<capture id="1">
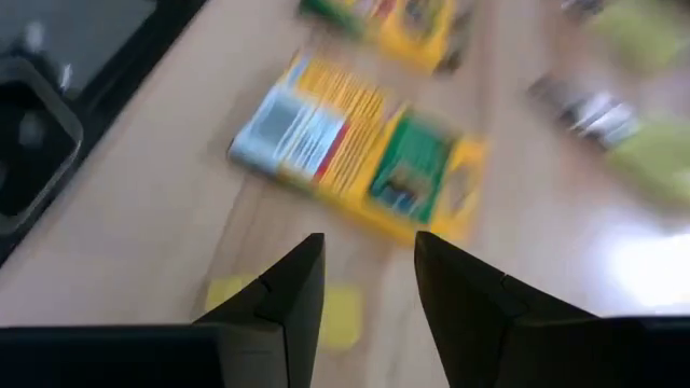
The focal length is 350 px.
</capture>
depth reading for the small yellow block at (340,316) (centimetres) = 13.6
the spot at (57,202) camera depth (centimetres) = 13.8
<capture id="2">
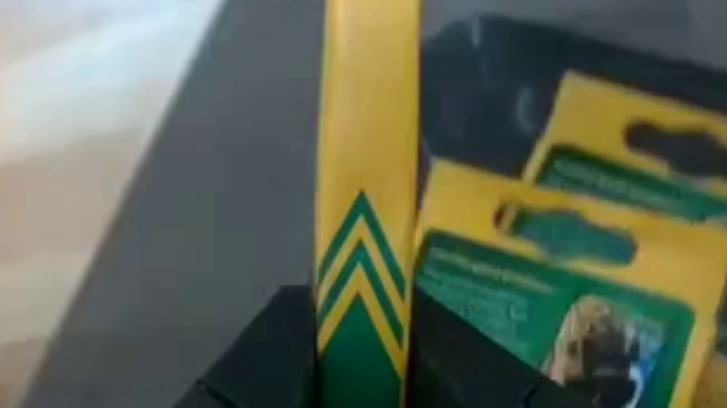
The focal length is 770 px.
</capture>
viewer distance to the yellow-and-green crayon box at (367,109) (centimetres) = 8.3
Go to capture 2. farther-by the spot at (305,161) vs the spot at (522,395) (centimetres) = 16.8
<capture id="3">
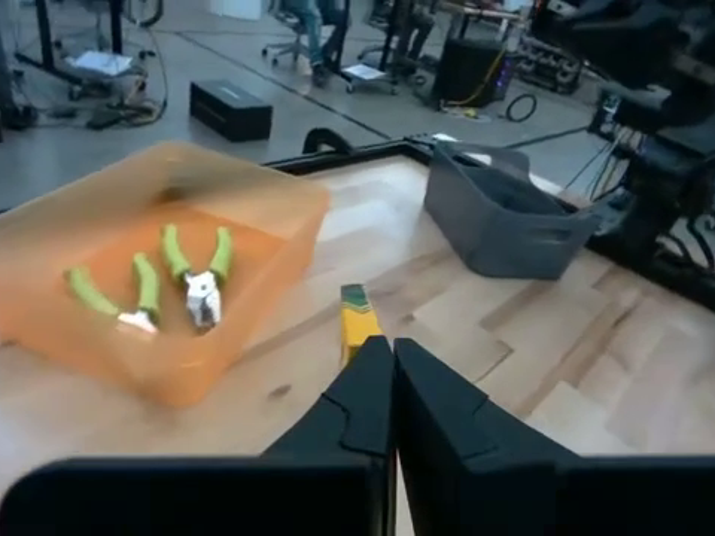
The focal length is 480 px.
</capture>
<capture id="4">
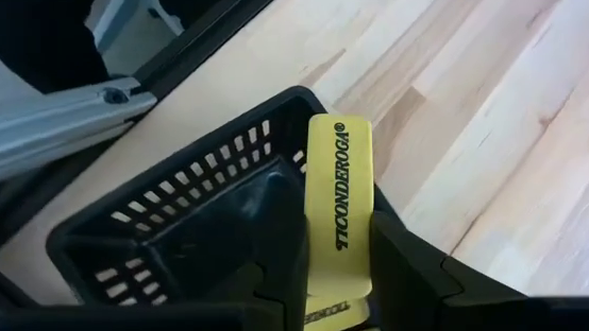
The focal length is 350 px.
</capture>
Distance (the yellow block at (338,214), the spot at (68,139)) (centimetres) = 12.6
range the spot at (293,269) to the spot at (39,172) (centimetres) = 16.6
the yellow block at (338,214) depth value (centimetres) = 10.2
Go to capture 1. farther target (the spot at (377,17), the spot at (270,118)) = spot at (377,17)
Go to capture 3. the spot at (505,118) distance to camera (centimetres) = 455.4
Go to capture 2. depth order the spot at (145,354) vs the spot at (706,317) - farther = spot at (145,354)
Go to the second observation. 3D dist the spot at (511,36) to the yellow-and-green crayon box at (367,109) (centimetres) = 15.7
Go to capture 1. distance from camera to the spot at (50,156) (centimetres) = 12.6
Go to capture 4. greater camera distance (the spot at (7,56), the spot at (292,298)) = spot at (7,56)
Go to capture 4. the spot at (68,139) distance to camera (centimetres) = 15.5
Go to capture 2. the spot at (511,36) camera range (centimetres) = 22.8
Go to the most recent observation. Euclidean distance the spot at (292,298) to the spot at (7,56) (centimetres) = 21.3
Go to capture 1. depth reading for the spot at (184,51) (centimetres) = 18.8
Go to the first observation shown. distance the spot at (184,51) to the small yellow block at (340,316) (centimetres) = 15.8
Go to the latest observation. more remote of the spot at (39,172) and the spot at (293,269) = spot at (39,172)
